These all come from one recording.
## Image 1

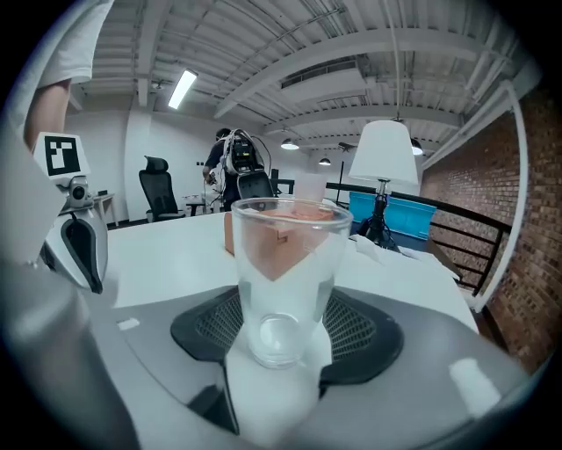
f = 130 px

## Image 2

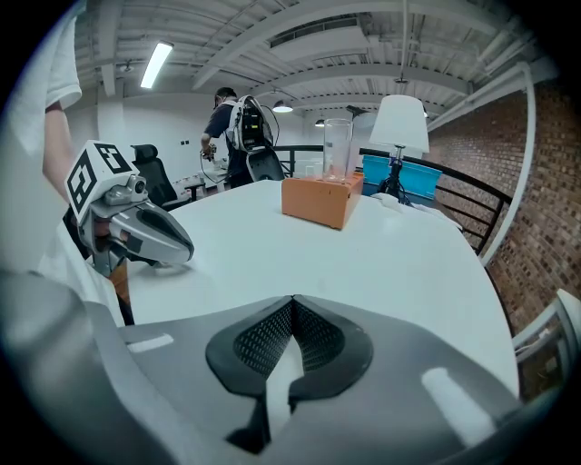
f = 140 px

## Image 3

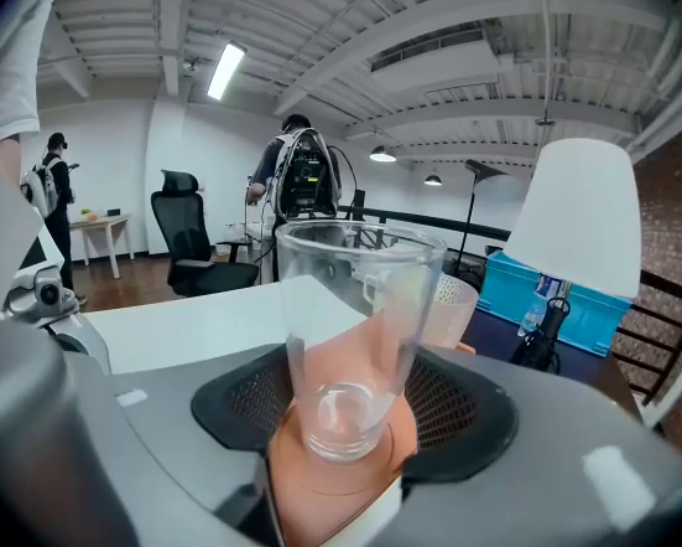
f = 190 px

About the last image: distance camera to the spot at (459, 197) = 4228 mm.
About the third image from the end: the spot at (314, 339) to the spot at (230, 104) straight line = 3725 mm.
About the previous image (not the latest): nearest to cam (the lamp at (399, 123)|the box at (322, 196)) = The box.
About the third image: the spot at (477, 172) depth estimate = 506 mm.
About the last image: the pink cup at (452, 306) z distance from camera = 116 mm.
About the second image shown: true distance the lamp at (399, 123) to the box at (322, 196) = 373 mm.
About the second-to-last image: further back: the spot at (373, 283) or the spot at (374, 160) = The spot at (374, 160).
